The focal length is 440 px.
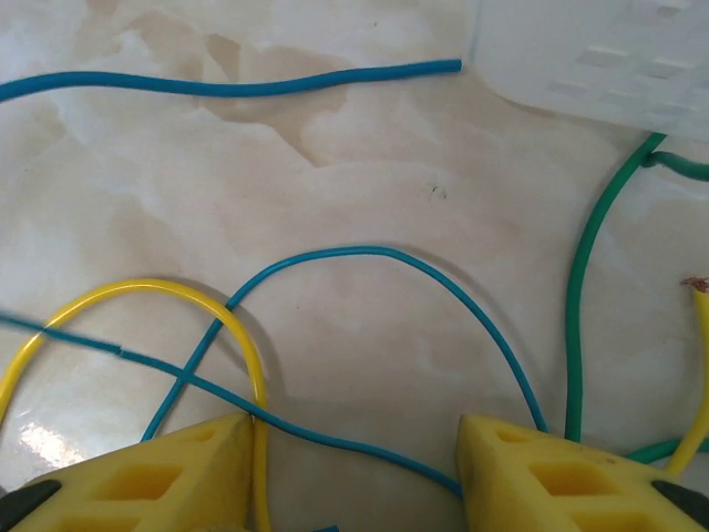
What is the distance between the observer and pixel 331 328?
9.9cm

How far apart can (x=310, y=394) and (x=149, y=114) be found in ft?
0.260

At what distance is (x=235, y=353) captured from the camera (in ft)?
0.321

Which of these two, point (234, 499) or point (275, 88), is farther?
point (275, 88)

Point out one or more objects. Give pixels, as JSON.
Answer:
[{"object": "green cable", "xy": [573, 302]}, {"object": "blue cable", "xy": [366, 252]}]

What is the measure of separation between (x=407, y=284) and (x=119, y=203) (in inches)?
2.81

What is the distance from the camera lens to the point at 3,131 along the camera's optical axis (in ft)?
0.352

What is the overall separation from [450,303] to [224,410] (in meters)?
0.056

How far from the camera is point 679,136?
10.8 centimetres

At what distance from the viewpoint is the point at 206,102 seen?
0.358ft

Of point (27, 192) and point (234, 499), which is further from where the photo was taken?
point (27, 192)

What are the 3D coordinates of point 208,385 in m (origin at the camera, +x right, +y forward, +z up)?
(-0.032, 0.096, -0.025)

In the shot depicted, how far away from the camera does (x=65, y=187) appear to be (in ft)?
0.343

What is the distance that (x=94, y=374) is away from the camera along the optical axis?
97 millimetres

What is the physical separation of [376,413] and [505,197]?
2.33 inches

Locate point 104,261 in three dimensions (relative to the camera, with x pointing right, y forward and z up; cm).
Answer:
(-5.9, 10.1, 0.2)

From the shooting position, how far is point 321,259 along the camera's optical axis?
0.334 feet
